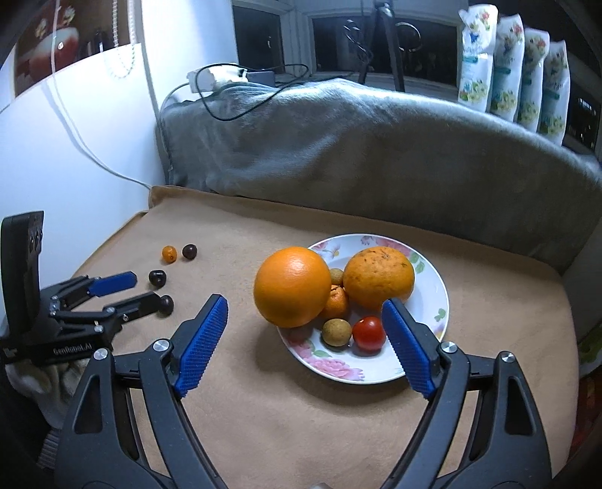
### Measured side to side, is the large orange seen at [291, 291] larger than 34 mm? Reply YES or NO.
YES

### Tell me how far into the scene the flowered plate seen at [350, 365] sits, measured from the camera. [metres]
0.174 m

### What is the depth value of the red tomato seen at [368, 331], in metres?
0.189 m

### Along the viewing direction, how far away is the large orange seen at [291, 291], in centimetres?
17.1 cm

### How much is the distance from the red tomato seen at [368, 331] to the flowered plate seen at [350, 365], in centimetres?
3.5 cm

